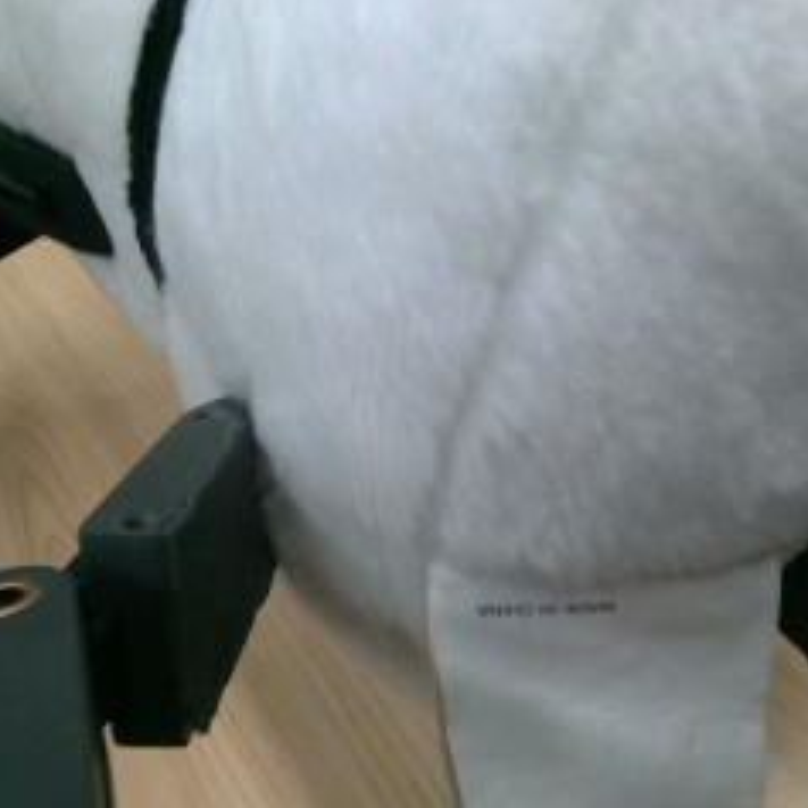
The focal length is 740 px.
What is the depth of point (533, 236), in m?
0.074
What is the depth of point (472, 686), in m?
0.077
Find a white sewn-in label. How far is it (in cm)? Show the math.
Pixel: (598, 680)
Edges: (441, 683), (768, 683)
Span in pixels = 768 - 441 = 327 px
Actual span ≈ 3.4 cm
Depth = focal length · actual span / span in pixels = 740 · 3.4 / 327 = 7.7 cm
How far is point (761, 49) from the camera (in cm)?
6.3
